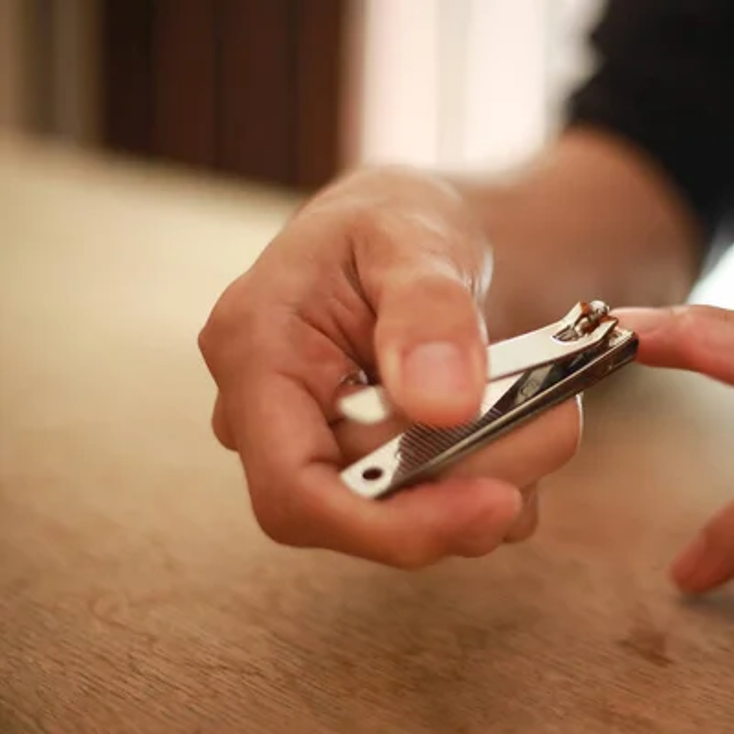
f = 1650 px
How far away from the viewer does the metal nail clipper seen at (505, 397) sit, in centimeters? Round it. 36 centimeters
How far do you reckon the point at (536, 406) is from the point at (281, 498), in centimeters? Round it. 6 centimeters
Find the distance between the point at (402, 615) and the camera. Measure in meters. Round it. 0.39 meters
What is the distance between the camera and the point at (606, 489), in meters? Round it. 0.48 meters
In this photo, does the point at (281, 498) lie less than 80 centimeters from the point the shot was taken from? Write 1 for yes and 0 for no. 1
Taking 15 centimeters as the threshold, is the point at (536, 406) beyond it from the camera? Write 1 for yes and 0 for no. 1
